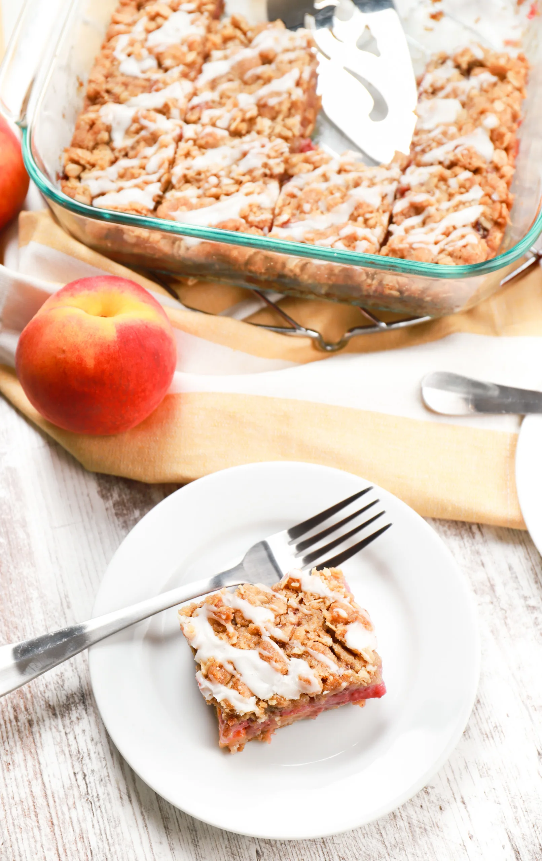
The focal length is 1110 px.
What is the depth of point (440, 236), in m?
0.535
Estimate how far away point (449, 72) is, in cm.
57.6
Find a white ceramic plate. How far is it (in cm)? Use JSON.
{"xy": [303, 752], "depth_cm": 48.9}
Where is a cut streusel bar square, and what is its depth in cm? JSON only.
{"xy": [281, 652], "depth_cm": 47.5}
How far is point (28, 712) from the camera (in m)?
0.502
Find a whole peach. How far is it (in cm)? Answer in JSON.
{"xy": [97, 357], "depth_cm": 50.3}
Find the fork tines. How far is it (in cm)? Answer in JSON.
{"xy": [338, 534], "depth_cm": 51.6}
